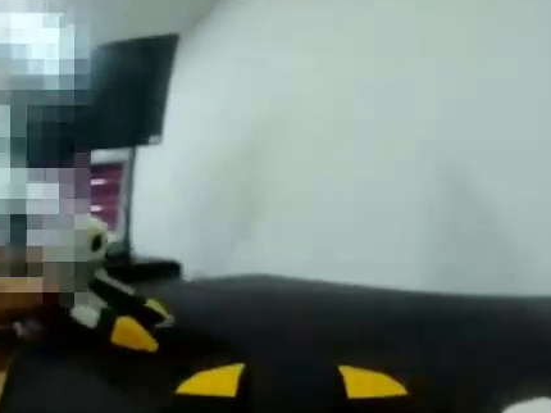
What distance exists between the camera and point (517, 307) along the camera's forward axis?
0.29 metres

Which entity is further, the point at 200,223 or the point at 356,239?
the point at 200,223

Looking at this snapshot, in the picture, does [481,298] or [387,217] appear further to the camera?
[387,217]

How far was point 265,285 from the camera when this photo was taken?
676 mm

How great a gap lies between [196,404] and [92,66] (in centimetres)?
95.5

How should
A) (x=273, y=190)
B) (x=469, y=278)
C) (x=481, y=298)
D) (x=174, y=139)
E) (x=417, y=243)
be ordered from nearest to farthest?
(x=481, y=298)
(x=469, y=278)
(x=417, y=243)
(x=273, y=190)
(x=174, y=139)

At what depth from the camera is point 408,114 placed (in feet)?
1.96

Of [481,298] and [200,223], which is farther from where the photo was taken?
[200,223]

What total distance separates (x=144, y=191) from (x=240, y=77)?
3.729ft

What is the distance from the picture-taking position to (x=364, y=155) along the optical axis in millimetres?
690

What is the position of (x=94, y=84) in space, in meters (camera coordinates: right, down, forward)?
(-0.556, -0.397, 0.638)

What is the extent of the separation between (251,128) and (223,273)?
1.960 ft

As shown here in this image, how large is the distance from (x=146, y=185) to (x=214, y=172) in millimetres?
870

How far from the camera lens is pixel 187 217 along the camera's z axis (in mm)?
1320

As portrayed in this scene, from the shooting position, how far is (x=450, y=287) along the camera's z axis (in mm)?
491

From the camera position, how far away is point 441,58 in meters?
0.52

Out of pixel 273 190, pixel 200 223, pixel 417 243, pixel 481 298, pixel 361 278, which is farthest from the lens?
pixel 200 223

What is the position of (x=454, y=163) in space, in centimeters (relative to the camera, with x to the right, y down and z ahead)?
(39.4, -11.0, 50.8)

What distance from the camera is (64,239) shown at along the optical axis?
0.722 ft

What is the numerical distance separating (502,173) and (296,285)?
56.4 centimetres

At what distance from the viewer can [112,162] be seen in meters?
0.72

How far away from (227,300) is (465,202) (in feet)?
1.79

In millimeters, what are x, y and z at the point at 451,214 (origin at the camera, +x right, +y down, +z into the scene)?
(386, 7, 509)
